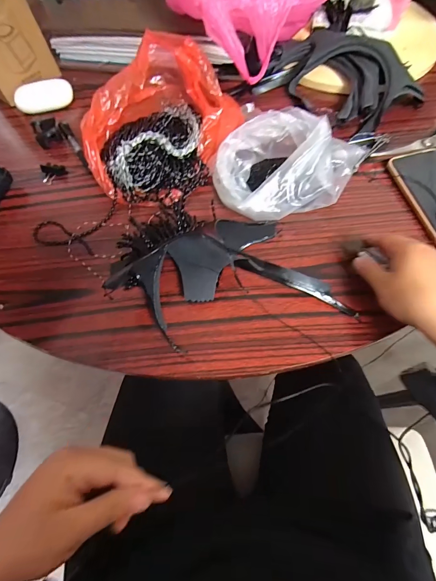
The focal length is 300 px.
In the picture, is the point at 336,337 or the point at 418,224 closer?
the point at 336,337

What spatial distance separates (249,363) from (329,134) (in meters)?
0.285

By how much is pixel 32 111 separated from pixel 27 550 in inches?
24.36

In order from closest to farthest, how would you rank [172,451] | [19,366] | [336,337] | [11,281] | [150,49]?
[336,337], [11,281], [172,451], [150,49], [19,366]

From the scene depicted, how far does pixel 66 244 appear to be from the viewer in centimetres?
40.9

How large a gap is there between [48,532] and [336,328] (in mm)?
307

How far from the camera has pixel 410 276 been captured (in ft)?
0.935

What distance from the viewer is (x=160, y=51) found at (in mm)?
488

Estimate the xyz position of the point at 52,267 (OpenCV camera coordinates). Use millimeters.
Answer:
(-215, -30, 391)

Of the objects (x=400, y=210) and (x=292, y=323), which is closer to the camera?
(x=292, y=323)

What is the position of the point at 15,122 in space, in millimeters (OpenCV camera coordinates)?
(-397, -329, 592)

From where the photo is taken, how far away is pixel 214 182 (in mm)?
421

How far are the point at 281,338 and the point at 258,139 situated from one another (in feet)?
0.868

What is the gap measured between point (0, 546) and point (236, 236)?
1.115ft

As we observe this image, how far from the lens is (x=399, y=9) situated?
48.3 cm

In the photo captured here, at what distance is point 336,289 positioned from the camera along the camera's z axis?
351mm

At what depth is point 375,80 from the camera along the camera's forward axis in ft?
1.476

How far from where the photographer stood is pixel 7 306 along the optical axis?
0.371 m

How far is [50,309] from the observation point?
36.6 cm

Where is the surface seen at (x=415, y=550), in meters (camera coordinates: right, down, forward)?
(0.227, 0.299, 0.345)

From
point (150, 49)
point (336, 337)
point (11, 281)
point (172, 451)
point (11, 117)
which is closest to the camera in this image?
point (336, 337)

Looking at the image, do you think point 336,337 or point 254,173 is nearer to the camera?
point 336,337

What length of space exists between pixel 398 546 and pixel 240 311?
307 millimetres
